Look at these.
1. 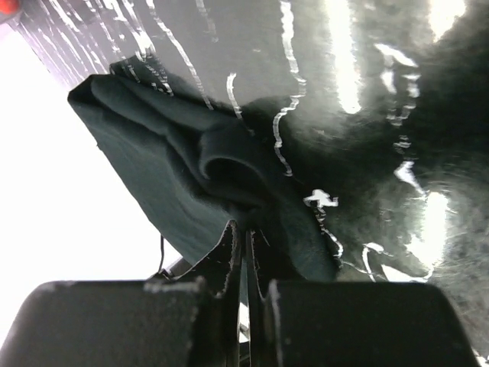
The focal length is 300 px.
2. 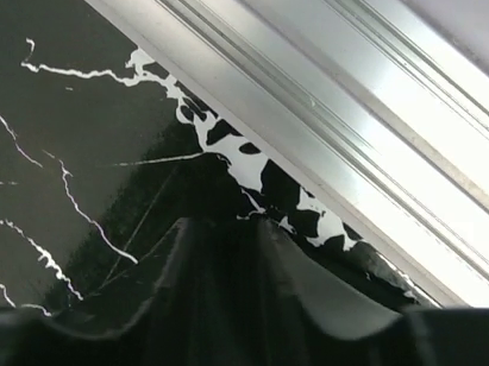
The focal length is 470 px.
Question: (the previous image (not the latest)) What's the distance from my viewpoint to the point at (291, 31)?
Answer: approximately 8.5cm

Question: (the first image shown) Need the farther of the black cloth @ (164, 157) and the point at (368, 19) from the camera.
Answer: the black cloth @ (164, 157)

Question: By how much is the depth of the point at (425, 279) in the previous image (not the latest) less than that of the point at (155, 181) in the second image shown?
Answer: 5.4cm

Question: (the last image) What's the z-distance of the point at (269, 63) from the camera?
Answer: approximately 15.8cm

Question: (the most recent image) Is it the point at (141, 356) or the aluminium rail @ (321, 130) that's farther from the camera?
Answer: the aluminium rail @ (321, 130)

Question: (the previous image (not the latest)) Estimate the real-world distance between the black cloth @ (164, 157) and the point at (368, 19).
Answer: approximately 13.8cm

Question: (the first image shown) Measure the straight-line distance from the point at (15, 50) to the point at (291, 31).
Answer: approximately 69.1cm

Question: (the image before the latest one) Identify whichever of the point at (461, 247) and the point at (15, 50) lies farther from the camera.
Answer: the point at (15, 50)

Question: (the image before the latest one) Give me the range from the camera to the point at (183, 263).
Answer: approximately 60.5cm

